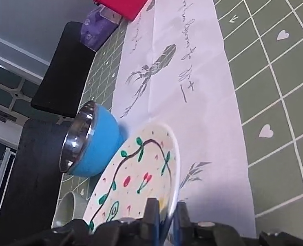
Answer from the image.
The estimated depth of the blue bowl seen at x=92, y=150 from the camera is 434 mm.
Between the spot at pixel x=131, y=34 and the spot at pixel x=20, y=45, the nearer to the camera turns out to be the spot at pixel x=131, y=34.
The estimated depth of the spot at pixel x=190, y=125 from the camera is 349 mm.
From the viewpoint of this photo, the spot at pixel x=57, y=164 is 754 mm away.
